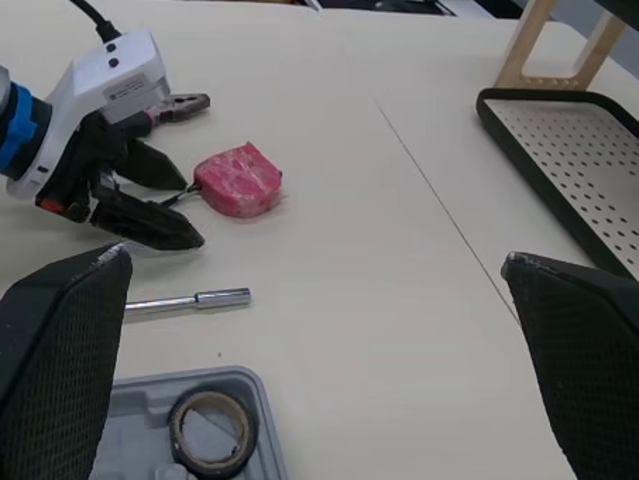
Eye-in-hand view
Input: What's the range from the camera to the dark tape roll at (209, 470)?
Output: 0.250 m
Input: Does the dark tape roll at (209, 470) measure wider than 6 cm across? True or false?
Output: false
